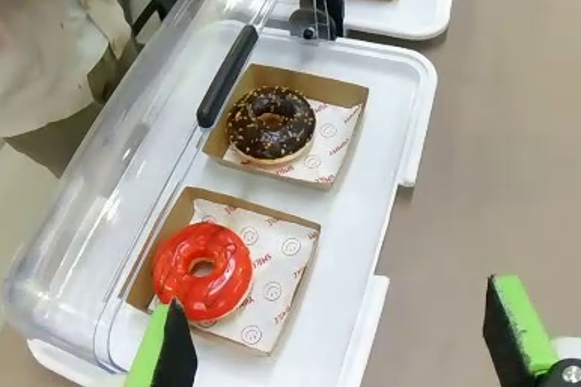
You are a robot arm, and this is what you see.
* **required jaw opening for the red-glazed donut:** 89 mm
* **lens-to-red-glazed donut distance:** 455 mm
